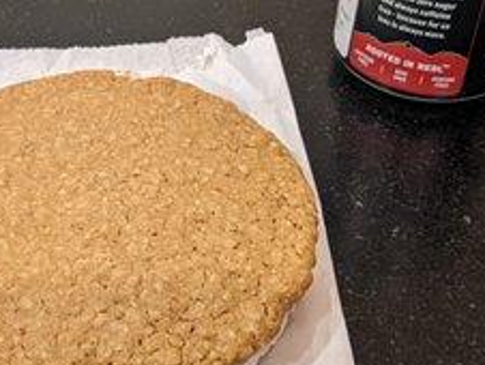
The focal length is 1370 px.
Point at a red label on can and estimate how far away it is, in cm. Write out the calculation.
Position in the image: (408, 67)
Edge pixels: (350, 50), (462, 82)
Span in the image = sqrt((462 - 350)^2 + (82 - 50)^2) = 116 px
Real span ≈ 3.8 cm
Distance = focal length * real span / span in the image = 1370 * 3.8 / 116 = 44.9 cm
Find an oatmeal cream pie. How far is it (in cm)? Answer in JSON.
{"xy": [74, 256], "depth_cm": 38.5}
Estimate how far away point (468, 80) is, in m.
0.445
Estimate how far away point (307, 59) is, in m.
0.495
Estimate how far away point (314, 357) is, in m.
0.383
